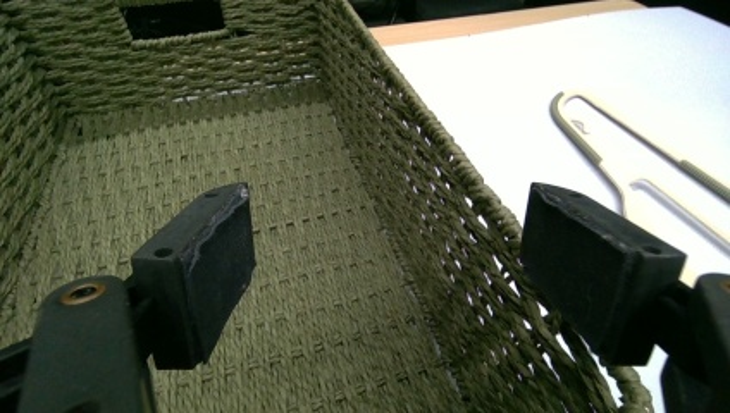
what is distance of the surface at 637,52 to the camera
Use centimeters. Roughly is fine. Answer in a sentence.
The depth of the surface at 637,52 is 50 centimeters.
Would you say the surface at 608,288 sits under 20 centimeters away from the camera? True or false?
true
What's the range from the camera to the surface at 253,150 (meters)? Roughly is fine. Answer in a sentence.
The estimated depth of the surface at 253,150 from the camera is 0.34 meters.
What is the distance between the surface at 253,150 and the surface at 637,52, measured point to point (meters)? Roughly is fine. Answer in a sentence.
The distance separating the surface at 253,150 and the surface at 637,52 is roughly 0.52 meters.
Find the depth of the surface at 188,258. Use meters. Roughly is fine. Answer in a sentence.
The z-distance from the camera to the surface at 188,258 is 0.07 meters.
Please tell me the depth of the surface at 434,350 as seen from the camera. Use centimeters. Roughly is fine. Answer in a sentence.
The surface at 434,350 is at a depth of 22 centimeters.
